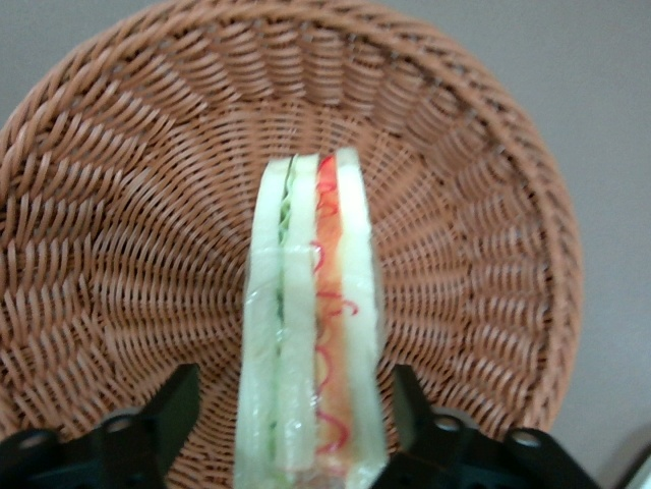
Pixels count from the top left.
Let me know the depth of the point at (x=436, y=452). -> 96 mm
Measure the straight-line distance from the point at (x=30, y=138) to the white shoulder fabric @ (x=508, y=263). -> I can't see the white shoulder fabric here.
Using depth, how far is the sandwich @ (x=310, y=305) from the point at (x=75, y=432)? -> 164 mm
